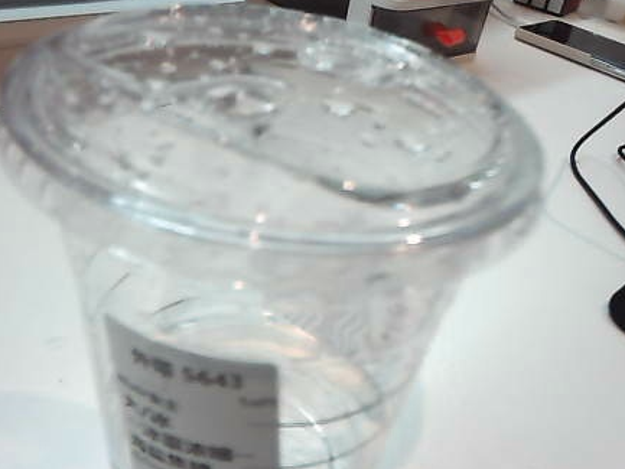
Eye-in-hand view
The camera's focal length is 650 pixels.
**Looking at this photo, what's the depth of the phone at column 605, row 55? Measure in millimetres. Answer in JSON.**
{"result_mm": 574}

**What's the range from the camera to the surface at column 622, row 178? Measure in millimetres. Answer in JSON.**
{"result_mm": 395}

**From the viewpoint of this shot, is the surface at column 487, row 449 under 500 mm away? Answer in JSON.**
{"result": true}

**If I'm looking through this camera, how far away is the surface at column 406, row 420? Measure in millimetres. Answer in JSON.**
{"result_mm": 215}

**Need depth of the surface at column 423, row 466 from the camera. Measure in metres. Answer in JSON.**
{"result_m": 0.201}

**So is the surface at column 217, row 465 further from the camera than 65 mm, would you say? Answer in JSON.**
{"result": true}

